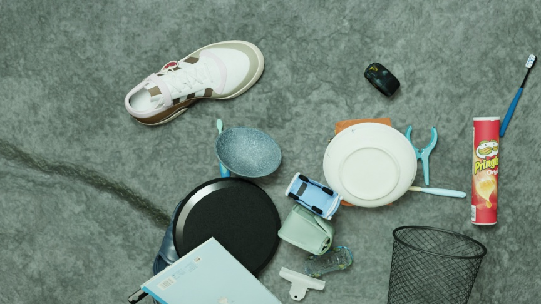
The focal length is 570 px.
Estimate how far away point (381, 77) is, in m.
1.111
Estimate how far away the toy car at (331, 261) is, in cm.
122.7
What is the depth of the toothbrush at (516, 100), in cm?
115.1
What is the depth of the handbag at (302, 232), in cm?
117.1
